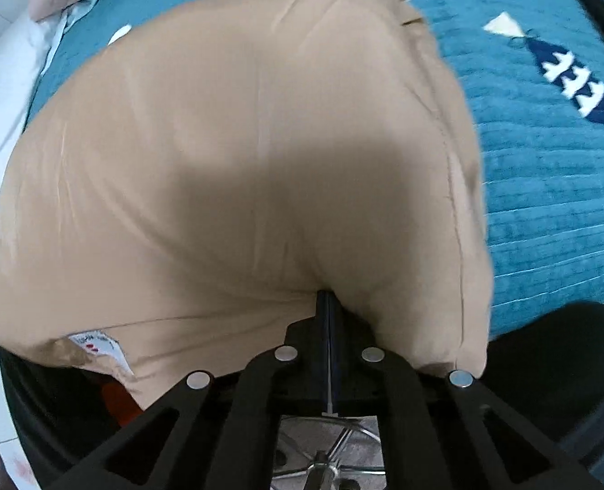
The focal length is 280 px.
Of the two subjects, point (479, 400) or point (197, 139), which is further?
point (197, 139)

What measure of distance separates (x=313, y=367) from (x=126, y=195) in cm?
14.7

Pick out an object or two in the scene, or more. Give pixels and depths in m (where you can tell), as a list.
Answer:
- black chair seat (577, 365)
- tan garment (236, 161): 0.126 m
- white label (99, 343)

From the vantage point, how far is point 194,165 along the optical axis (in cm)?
13.4

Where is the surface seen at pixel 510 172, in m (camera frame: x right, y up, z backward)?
(0.112, 0.039, -0.120)

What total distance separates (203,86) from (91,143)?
0.318 feet

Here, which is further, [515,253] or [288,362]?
[515,253]

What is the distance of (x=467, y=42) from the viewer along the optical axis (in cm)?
12.0

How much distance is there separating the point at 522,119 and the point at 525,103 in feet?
0.042

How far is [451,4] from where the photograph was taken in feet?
0.396

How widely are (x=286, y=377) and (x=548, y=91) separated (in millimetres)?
213

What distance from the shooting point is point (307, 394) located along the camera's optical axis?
7.0 centimetres

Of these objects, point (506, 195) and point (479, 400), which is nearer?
point (479, 400)

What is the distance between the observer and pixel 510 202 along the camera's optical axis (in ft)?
0.400

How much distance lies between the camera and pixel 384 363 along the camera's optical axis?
74mm

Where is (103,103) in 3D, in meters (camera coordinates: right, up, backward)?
(-0.139, 0.093, -0.140)

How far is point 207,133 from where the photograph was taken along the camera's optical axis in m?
0.128

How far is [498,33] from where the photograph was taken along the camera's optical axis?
11.5cm
